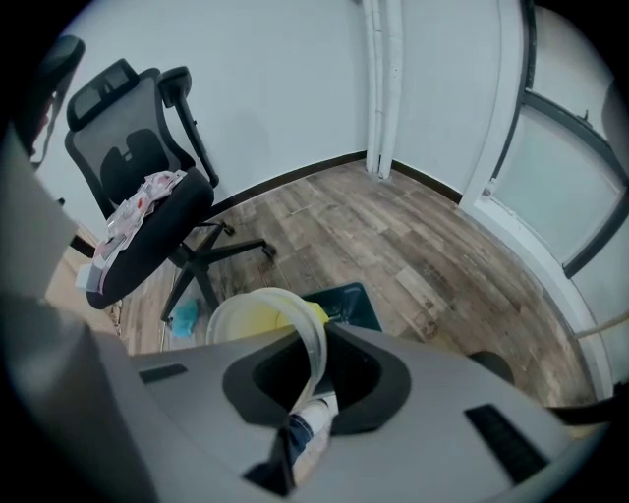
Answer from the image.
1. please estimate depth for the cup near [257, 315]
approximately 10.4 cm
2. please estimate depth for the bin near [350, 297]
approximately 32.2 cm
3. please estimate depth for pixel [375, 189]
approximately 98.3 cm
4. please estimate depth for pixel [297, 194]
approximately 105.2 cm
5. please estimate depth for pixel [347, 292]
approximately 30.3 cm
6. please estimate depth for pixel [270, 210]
approximately 95.6 cm
